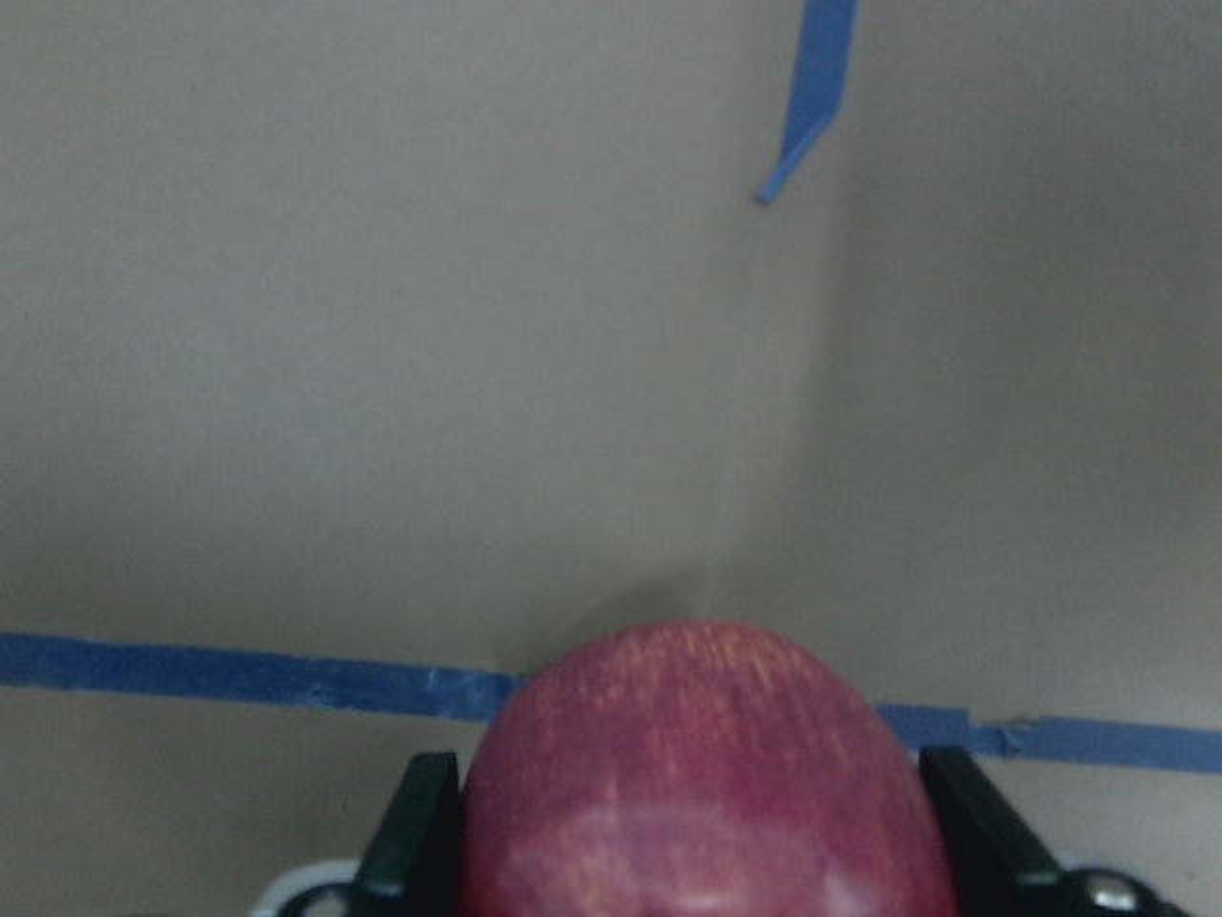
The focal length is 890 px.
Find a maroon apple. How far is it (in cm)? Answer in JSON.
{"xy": [684, 768], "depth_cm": 11.8}
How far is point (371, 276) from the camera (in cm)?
15.8
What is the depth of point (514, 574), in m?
0.168
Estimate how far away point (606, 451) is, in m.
0.167
